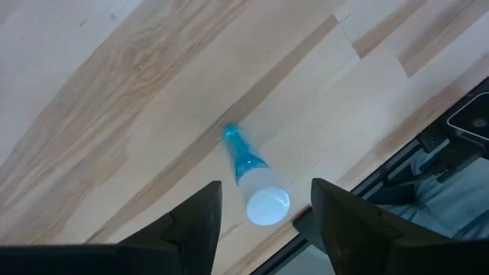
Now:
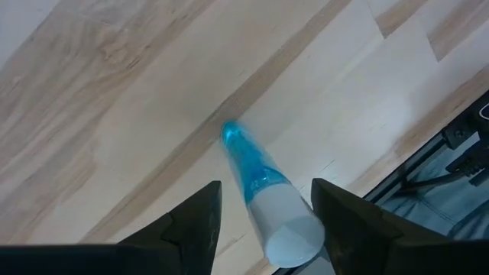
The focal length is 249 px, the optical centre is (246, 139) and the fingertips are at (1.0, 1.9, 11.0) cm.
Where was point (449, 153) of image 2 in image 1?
[424, 156]
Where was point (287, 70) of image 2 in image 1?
[280, 84]
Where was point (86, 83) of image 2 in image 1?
[124, 93]
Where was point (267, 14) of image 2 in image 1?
[263, 42]
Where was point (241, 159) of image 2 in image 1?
[236, 155]
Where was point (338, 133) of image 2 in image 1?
[324, 136]
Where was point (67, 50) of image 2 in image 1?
[113, 68]
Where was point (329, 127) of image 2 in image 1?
[316, 131]
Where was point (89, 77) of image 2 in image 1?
[126, 88]
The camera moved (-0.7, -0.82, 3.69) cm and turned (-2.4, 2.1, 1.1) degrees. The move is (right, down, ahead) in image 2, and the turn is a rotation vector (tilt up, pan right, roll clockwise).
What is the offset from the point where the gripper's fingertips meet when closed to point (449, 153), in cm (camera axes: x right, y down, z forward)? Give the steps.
In image 1: (424, 156)
Lens distortion: small
With the camera's turn undone = (424, 156) rotated by (2.4, -2.1, -1.1) degrees = (410, 142)
Shift in x = 410 - 449 = -39 px
Pixels from centre = 410 - 246 = 164 px
Depth = (focal length × move right - pixels from centre × move ahead) / shift = (249 × (-0.7) - 164 × 3.69) / (-39) = (-174.3 - 605.16) / (-39) = -779.46 / (-39) = 20.0 cm
Right of the camera ≈ 16.6 cm
Down from the camera ≈ 1.1 cm
From the fingertips = (right, down, depth) - fingertips = (16.6, 1.1, 20.0) - (1.0, 1.9, 11.0) = (15.6, -0.8, 9.0) cm
Between the fingers? no
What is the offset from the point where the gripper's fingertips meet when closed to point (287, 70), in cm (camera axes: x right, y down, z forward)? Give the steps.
In image 1: (280, 84)
Lens distortion: small
With the camera's turn undone = (280, 84) rotated by (2.4, -2.1, -1.1) degrees = (270, 73)
Shift in x = 270 - 287 = -17 px
Pixels from centre = 270 - 246 = 24 px
Depth = (focal length × move right - pixels from centre × move ahead) / shift = (249 × (-0.7) - 24 × 3.69) / (-17) = (-174.3 - 88.56) / (-17) = -262.86 / (-17) = 15.5 cm
Right of the camera = (x - centre x) × depth / focal length = (287 - 246) × 15.5 / 249 = 2.6 cm
Down from the camera = (y - centre y) × depth / focal length = (70 - 139) × 15.5 / 249 = -4.3 cm
From the fingertips = (right, down, depth) - fingertips = (2.6, -4.3, 15.5) - (1.0, 1.9, 11.0) = (1.6, -6.2, 4.5) cm
Between the fingers? no
